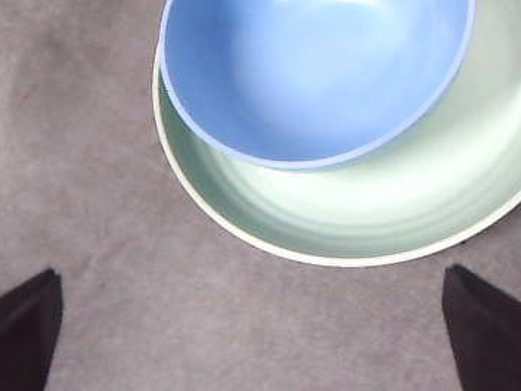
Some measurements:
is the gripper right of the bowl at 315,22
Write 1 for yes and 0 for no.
0
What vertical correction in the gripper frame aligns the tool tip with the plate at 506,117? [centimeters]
2.9 cm down
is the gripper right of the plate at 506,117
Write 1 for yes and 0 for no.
0
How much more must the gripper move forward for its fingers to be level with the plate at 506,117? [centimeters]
About 17.2 cm
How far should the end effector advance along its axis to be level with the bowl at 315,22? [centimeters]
About 23.7 cm
